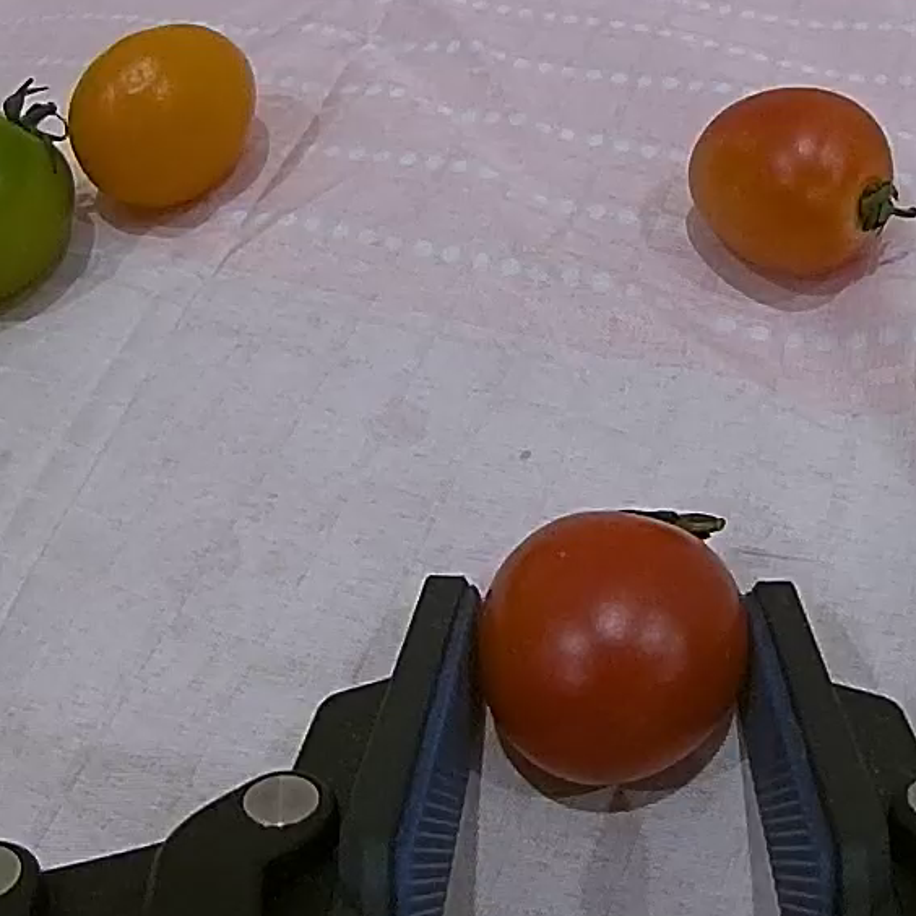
sensor-to-red tomato distance	0.099 m.
the red tomato measured width	0.030 m.
